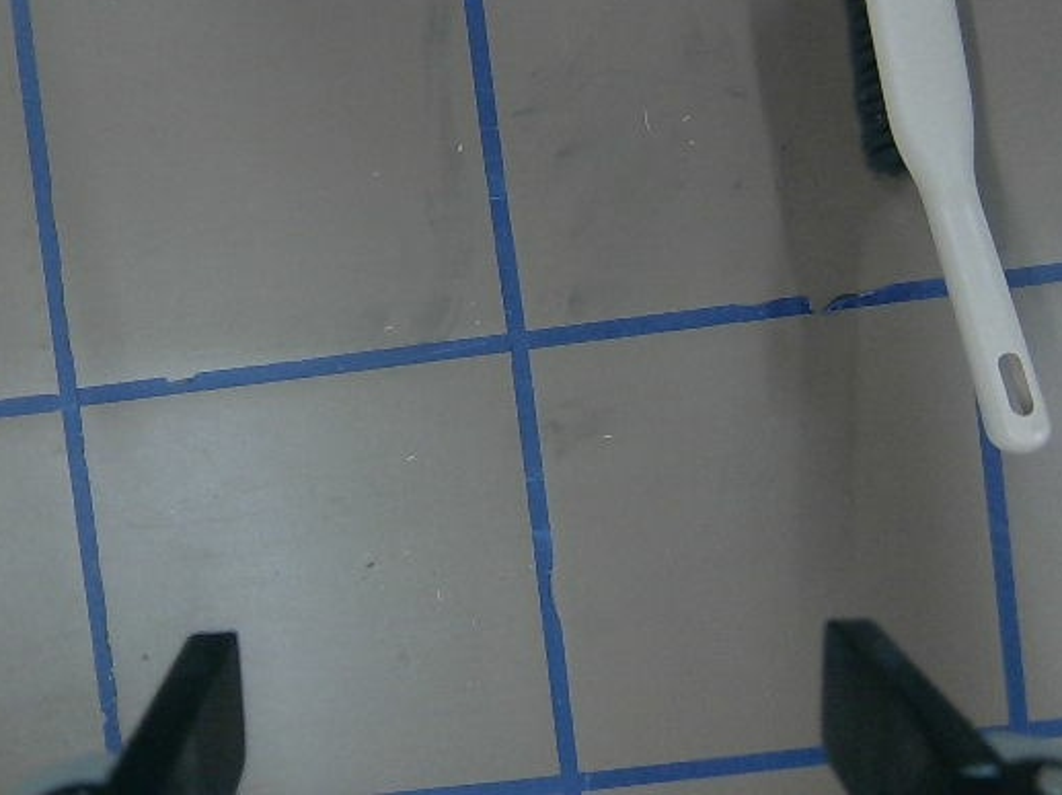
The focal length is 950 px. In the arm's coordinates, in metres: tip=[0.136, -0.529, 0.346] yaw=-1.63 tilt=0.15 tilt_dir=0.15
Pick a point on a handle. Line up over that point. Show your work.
Handle: pixel (1013, 409)
Spot straight below the gripper: (505, 443)
Error right in the image ≈ 0.218 m
Error up in the image ≈ 0.018 m
Image right, in the arm's axes = (cos(yaw), sin(yaw)) = (cos(-1.63), sin(-1.63)) = (-0.059, -0.998)
Image up, in the arm's axes = (-sin(yaw), cos(yaw)) = (0.998, -0.059)
Move = error right × image right + error up × image up = 0.218 × (-0.059, -0.998) + 0.018 × (0.998, -0.059) = (0.005, -0.219) m
New position = tip + move = (0.136, -0.529) + (0.005, -0.219) = (0.141, -0.748) m
Distance to move = √(0.005² + (-0.219)²) = 0.219 m
Lined up before the move (within 0.02 m)? 0.219 ≥ 0.02, so no
